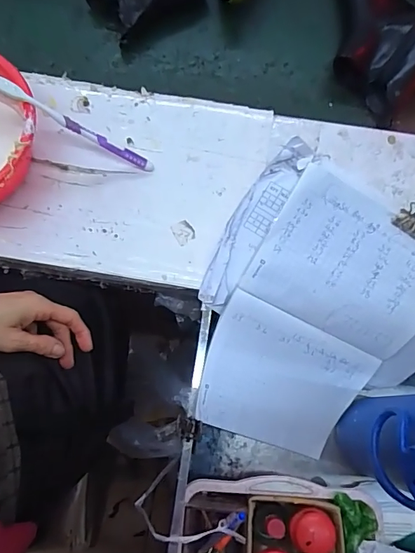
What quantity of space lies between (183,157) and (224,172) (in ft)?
0.177

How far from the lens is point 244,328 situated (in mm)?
491

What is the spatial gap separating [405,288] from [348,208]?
0.364 feet

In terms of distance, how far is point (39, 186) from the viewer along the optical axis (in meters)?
0.517

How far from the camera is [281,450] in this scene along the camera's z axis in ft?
1.797

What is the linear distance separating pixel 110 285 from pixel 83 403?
0.483 ft

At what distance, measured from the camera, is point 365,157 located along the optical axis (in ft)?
1.766

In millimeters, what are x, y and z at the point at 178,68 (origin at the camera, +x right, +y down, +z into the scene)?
(-40, -281, 595)

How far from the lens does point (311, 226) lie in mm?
476

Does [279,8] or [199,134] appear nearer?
[199,134]

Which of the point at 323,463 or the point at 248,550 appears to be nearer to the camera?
the point at 248,550

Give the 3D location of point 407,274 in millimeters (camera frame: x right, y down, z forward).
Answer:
(221, -1, 481)

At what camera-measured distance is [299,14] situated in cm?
63.3

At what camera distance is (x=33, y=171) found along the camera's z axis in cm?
51.8

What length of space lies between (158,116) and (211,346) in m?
0.292

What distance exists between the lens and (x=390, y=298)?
0.484 m

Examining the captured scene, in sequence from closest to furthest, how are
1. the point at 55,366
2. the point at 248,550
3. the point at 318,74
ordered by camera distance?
the point at 248,550
the point at 55,366
the point at 318,74

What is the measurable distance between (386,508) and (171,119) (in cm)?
55.0

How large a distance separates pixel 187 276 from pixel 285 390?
18.1 cm

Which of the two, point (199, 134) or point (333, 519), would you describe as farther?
point (199, 134)

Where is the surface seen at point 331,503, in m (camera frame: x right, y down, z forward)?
(0.134, 0.248, 0.457)

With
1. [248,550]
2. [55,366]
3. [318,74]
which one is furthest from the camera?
[318,74]

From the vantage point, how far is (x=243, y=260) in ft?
1.591
